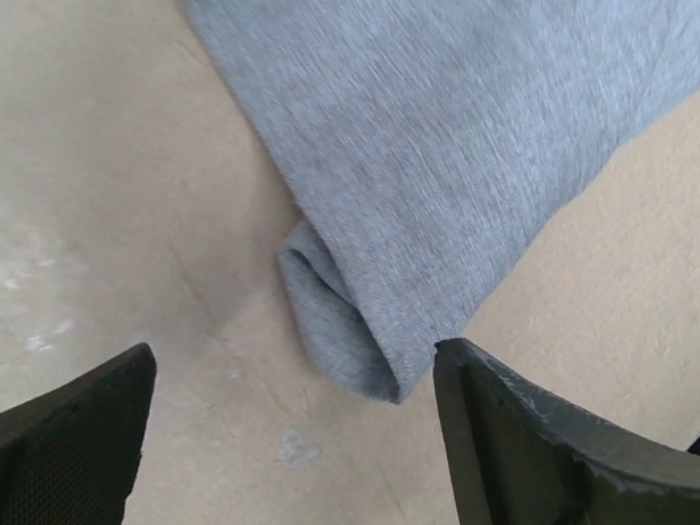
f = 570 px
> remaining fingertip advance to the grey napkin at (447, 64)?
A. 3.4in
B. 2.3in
A
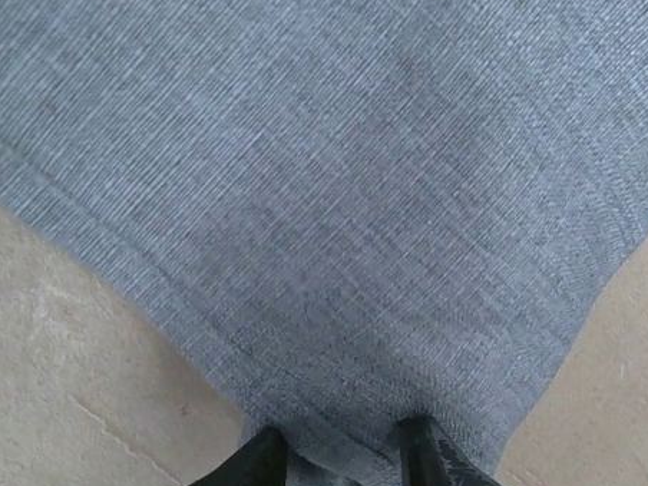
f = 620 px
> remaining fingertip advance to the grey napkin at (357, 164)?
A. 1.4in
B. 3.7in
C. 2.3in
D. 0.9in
D
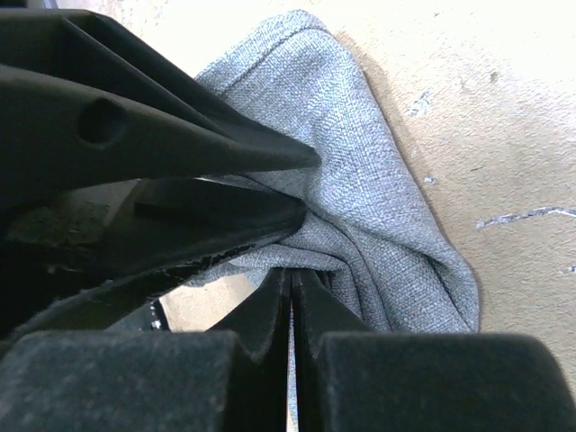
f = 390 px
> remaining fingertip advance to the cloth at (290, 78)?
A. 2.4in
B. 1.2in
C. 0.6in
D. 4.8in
B
